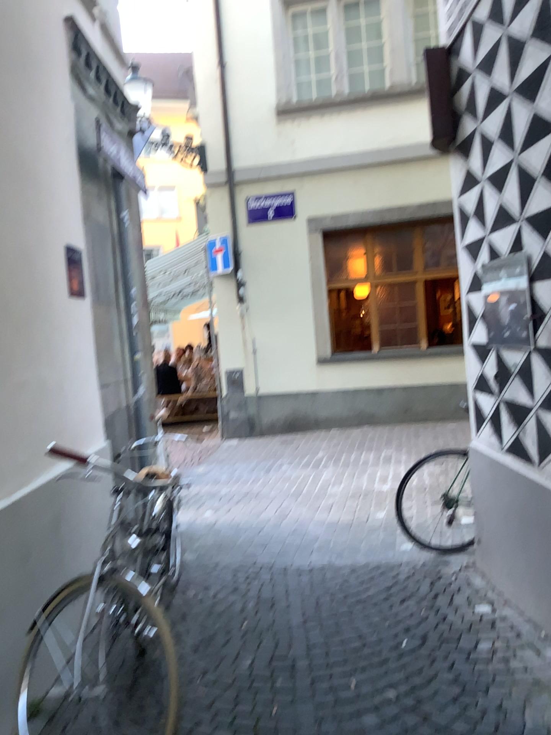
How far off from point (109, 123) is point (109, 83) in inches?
11.5

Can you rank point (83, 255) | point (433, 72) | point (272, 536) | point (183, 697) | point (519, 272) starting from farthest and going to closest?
point (272, 536) → point (83, 255) → point (433, 72) → point (519, 272) → point (183, 697)

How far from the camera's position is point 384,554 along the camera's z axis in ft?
12.9

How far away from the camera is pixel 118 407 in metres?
4.05

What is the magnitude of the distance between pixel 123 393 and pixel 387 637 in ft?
7.72

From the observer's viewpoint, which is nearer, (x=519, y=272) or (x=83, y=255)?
(x=519, y=272)

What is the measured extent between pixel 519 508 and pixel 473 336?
88cm

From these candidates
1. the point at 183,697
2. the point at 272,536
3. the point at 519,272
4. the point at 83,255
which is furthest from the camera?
the point at 272,536

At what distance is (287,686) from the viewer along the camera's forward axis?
8.02ft

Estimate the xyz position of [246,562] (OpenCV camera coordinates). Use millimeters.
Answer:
(-178, 1316, 3953)

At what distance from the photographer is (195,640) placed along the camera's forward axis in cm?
287

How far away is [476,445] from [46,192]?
8.27ft

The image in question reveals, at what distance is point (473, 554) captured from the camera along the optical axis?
367 cm

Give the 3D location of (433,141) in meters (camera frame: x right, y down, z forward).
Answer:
(0.86, -1.18, 3.28)

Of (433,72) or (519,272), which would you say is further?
(433,72)

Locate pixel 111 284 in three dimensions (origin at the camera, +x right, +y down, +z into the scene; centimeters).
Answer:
(-110, -51, 415)

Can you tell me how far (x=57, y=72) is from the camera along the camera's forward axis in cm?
327

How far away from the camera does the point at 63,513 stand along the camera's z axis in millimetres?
2805

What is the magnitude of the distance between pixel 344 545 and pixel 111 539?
2538mm

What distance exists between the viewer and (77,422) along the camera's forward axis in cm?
325

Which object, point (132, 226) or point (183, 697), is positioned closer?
point (183, 697)

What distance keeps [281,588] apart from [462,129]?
8.79ft

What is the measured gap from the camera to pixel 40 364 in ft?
9.09
